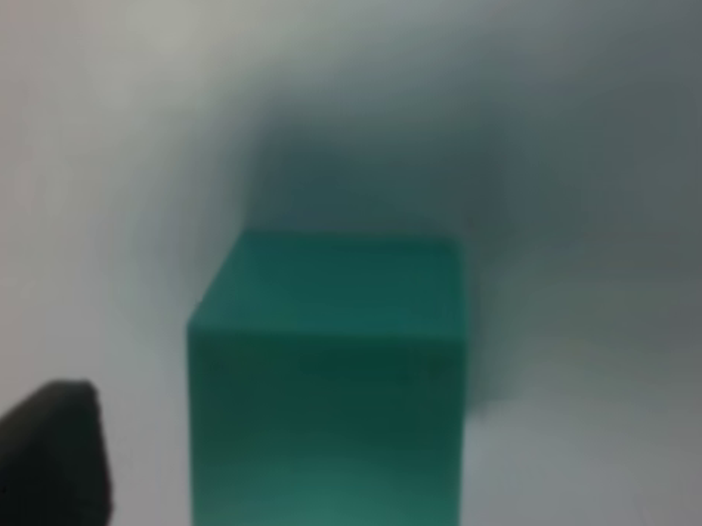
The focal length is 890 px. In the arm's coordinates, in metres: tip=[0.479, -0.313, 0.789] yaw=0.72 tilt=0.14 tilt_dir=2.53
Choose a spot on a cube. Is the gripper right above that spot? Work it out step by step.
Cube: pixel (328, 387)
Going straight down, the gripper lands at: (416, 381)
Error right in the image ≈ -0.013 m
Error up in the image ≈ -0.001 m
Image right, in the arm's axes = (cos(yaw), sin(yaw)) = (cos(0.72), sin(0.72)) = (0.752, 0.659)
Image up, in the arm's axes = (-sin(yaw), cos(yaw)) = (-0.659, 0.752)
Move = error right · image right + error up · image up = -0.013 · (0.752, 0.659) + (-0.001) · (-0.659, 0.752) = (-0.009, -0.009) m
New position = tip + move = (0.479, -0.313) + (-0.009, -0.009) = (0.470, -0.322) m
Length of the move = √((-0.009)² + (-0.009)²) = 0.013 m
Lined up (within 0.02 m)? 0.013 < 0.02, so yes
